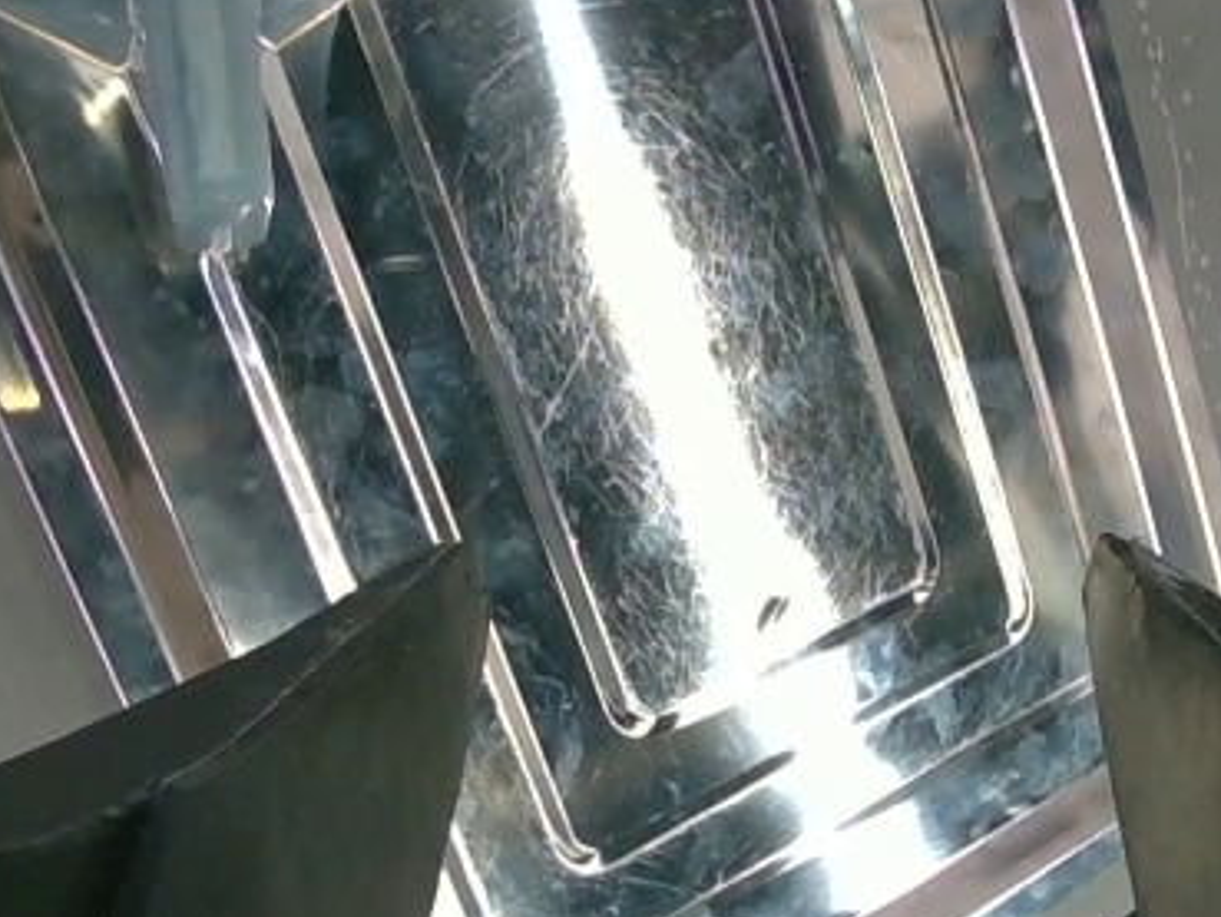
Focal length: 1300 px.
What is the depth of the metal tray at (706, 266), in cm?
29.3
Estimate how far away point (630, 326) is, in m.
0.28
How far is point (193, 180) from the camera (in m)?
0.19
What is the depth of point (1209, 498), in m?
0.35
